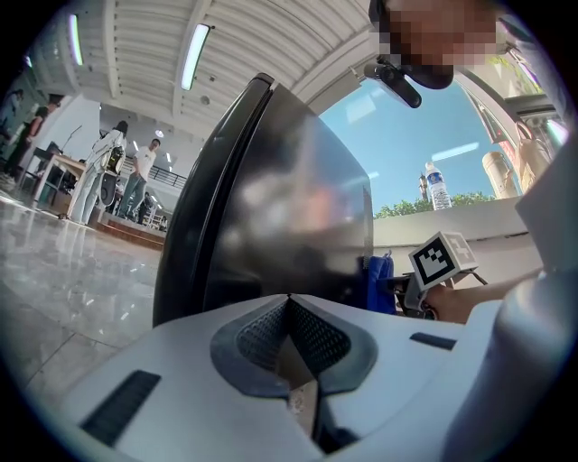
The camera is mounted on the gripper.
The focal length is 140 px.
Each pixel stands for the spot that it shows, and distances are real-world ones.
I want to know how far the point at (282, 113) is from the point at (217, 281). approximately 22.9 cm
At what distance from the camera does the point at (282, 113) appear? approximately 16.5 cm
depth of the point at (302, 131) approximately 18.9 cm
What's the camera depth reading for the point at (237, 233)? approximately 11.4 cm
how far away is the point at (268, 190) from the camera in this shot approximately 13.9 cm
In this picture, how far from the camera is the point at (217, 281)? approximately 9.8 cm
Any idea how far the point at (275, 252) is from the point at (237, 233)? approximately 4.3 cm
